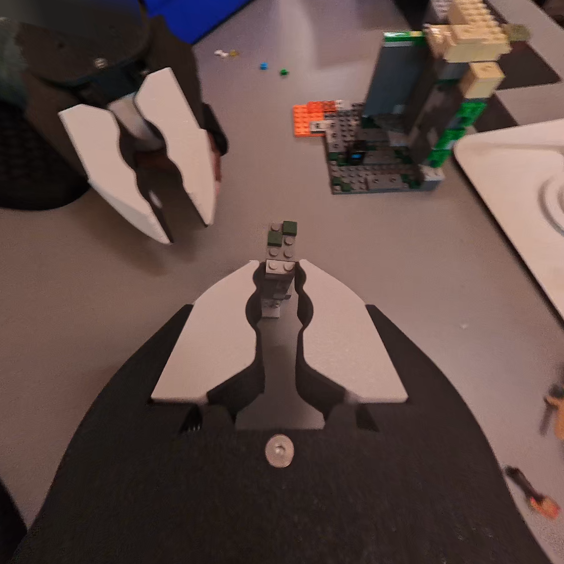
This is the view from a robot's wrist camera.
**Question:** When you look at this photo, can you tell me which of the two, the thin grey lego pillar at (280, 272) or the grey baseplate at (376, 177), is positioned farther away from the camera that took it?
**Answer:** grey baseplate

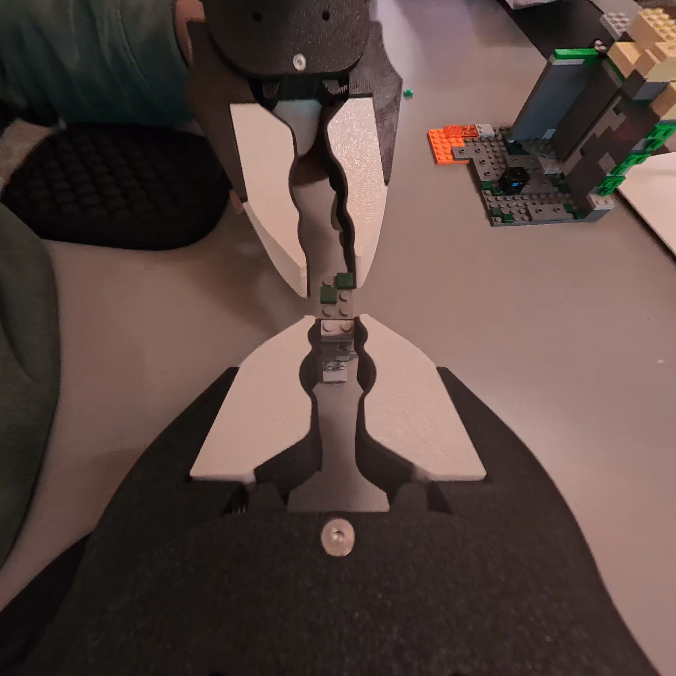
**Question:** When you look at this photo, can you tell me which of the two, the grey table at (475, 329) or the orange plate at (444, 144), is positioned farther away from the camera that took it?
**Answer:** orange plate

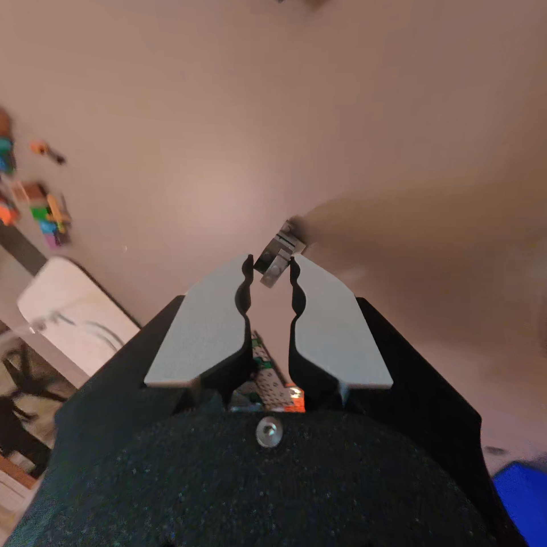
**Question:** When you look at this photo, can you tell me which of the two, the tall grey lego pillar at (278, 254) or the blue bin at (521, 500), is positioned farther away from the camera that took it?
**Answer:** blue bin

